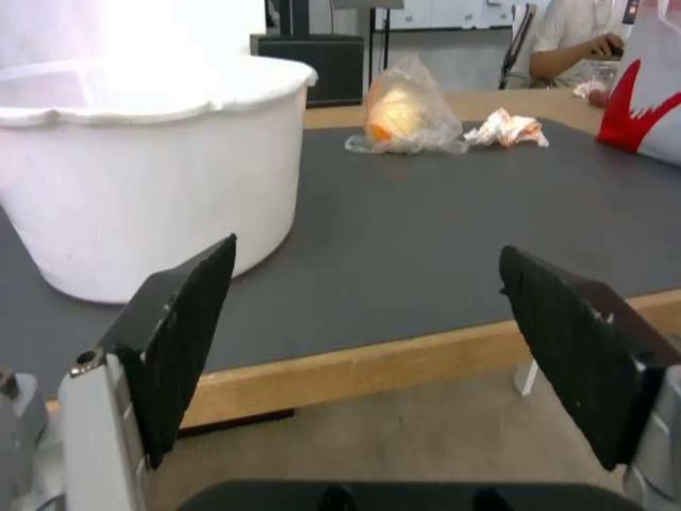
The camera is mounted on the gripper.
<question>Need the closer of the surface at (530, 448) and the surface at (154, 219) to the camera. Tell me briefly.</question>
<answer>The surface at (154, 219) is nearer the lens.</answer>
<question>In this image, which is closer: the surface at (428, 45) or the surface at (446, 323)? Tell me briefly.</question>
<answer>The closer one is the surface at (446, 323).</answer>
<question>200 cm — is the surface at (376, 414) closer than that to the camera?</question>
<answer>yes</answer>
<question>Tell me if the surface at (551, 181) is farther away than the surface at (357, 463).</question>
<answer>no</answer>
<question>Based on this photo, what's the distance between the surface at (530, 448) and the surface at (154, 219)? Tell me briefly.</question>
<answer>About 120.1 cm, straight-line.</answer>
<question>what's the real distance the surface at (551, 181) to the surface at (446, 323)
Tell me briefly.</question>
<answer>Straight line: 25.8 cm.</answer>
